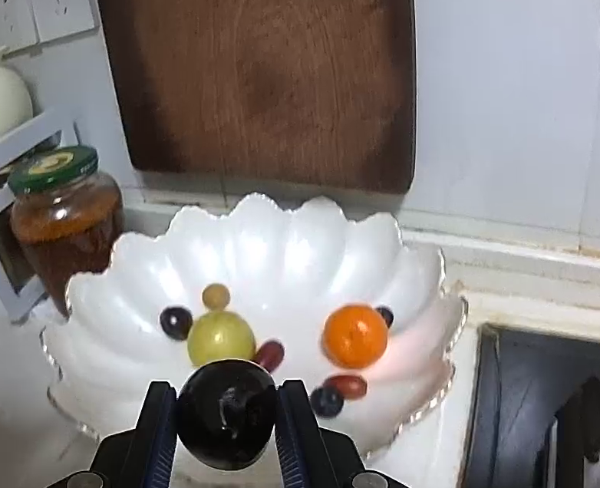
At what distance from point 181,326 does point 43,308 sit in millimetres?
172

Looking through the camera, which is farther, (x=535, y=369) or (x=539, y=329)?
(x=539, y=329)

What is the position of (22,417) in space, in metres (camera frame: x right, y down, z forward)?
(-0.213, 0.135, 0.305)

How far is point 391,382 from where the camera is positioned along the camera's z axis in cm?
30.5

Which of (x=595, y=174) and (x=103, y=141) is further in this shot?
(x=103, y=141)

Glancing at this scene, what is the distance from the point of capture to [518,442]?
0.266 metres

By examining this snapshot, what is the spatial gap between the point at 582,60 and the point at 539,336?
0.702 feet

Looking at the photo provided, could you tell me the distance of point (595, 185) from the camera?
1.095 ft

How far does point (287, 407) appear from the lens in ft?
0.351

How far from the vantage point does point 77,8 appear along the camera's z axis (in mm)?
390

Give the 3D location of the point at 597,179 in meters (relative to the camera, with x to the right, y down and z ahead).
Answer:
(0.246, -0.055, 0.330)

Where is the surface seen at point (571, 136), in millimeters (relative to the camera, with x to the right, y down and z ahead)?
(217, -84, 322)

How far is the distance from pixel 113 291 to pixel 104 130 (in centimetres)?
20.5

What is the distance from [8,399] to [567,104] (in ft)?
1.645

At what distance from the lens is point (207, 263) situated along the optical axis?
0.411 meters

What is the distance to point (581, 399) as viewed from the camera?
23.2cm

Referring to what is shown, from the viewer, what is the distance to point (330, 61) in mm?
328

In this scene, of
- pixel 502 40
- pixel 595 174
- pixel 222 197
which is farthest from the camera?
pixel 222 197

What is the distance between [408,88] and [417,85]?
37 mm

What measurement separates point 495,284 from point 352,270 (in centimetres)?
13.1

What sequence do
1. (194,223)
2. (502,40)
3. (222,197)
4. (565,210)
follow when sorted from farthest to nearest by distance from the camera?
(222,197), (194,223), (565,210), (502,40)

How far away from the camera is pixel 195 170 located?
421 mm

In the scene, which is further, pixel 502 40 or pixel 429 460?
pixel 502 40
